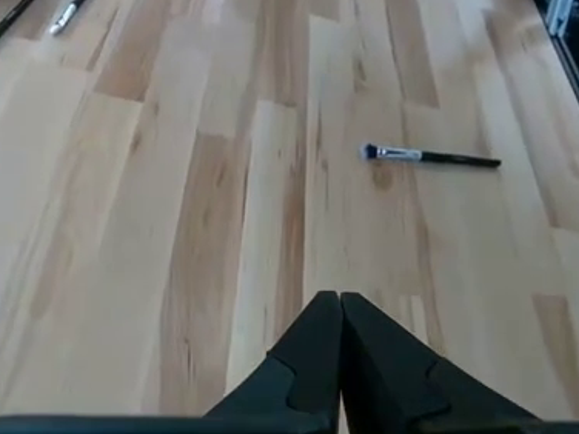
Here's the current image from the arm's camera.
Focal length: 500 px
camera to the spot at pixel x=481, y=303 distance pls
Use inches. 14.3 inches.
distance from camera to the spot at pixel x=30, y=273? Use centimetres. 29.4 centimetres.
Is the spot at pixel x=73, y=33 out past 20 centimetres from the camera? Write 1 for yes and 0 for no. 1
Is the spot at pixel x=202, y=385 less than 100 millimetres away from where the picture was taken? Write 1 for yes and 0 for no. 0
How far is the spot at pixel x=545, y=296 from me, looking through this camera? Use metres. 0.382 metres.
